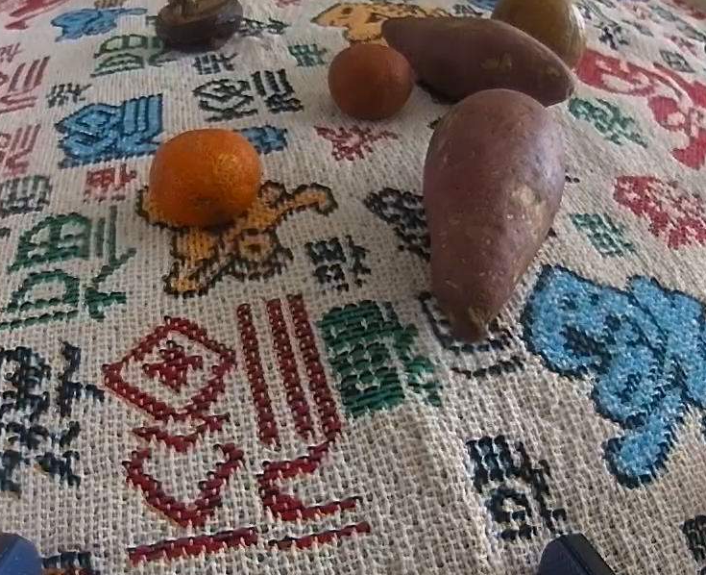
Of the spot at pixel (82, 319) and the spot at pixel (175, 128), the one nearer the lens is the spot at pixel (82, 319).
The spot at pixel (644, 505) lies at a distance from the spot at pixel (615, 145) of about 166 millimetres.
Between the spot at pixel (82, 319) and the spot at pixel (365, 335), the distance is 74 millimetres.
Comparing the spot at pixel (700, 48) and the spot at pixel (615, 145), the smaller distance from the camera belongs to the spot at pixel (615, 145).
